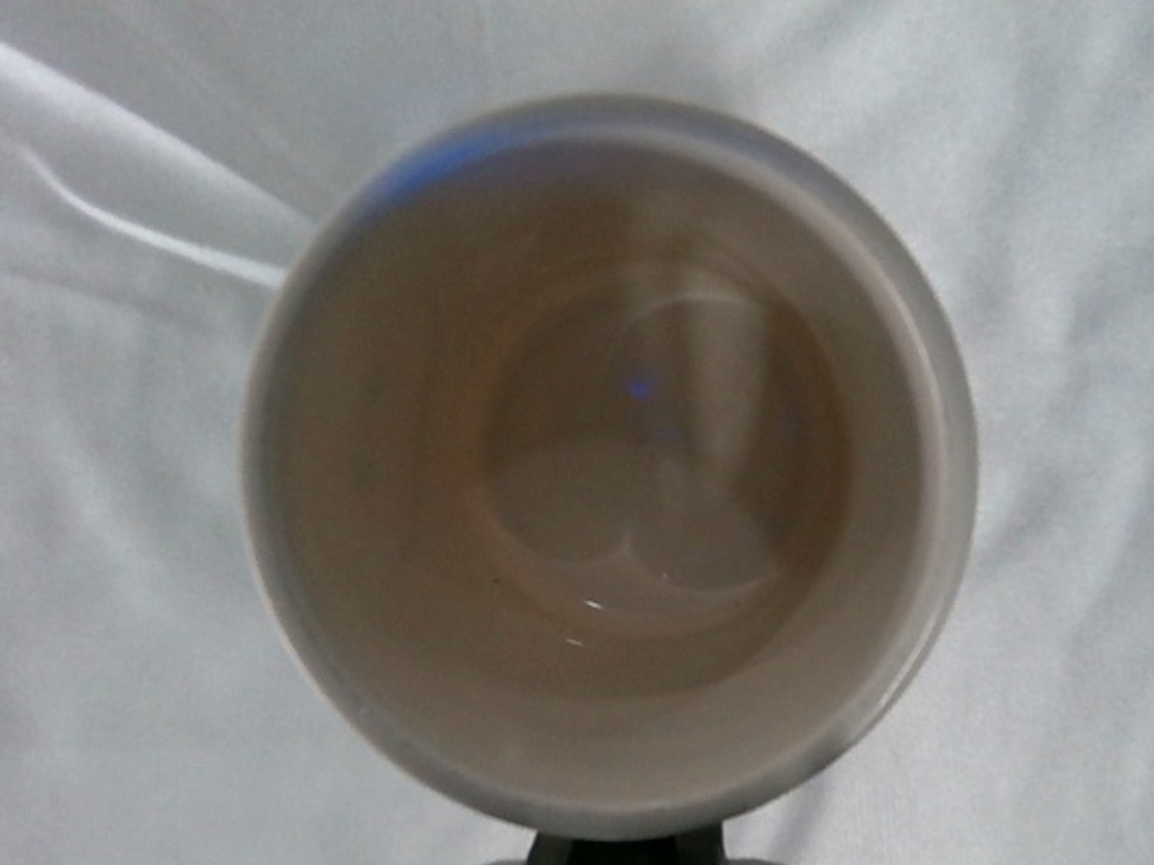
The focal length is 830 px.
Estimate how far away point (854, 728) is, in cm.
11.5
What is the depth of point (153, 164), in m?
0.211
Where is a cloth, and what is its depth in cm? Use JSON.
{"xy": [1118, 778], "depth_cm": 22.7}
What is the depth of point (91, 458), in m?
0.218
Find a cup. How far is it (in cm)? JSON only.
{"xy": [612, 456], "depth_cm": 18.4}
